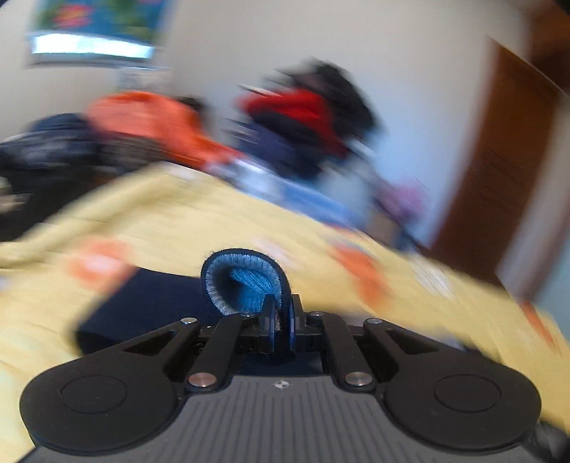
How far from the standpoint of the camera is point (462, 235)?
195.0 centimetres

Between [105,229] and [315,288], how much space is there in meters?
0.34

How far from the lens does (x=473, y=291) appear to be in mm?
497

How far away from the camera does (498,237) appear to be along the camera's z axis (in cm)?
183.2

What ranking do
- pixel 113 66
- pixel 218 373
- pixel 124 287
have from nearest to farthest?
pixel 218 373 → pixel 124 287 → pixel 113 66

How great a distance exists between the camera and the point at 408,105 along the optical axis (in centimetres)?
177.0

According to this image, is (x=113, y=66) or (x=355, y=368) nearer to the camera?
(x=355, y=368)

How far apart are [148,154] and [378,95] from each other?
6.295 feet

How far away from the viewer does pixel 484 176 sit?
5.644 ft

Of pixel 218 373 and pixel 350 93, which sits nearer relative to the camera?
pixel 218 373

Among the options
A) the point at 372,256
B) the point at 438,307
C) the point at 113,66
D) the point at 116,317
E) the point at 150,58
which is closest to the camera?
the point at 116,317

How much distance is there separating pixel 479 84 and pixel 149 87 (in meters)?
2.63

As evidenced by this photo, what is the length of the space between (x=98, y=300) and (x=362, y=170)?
1.69 meters

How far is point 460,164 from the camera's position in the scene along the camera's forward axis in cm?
179.6

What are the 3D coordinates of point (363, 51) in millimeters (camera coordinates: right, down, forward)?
(662, -1505, 1704)

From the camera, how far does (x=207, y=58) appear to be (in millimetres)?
2080

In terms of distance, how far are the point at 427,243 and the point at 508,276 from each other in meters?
1.01

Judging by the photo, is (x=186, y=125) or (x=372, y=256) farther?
(x=186, y=125)

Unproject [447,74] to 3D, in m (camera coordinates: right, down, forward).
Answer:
(1.346, -1.314, 1.547)

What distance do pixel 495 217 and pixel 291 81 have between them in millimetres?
2024

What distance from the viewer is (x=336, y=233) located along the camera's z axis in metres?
0.58

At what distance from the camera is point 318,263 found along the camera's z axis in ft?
1.42

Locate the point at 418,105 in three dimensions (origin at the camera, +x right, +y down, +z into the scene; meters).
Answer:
(1.095, -1.050, 1.743)
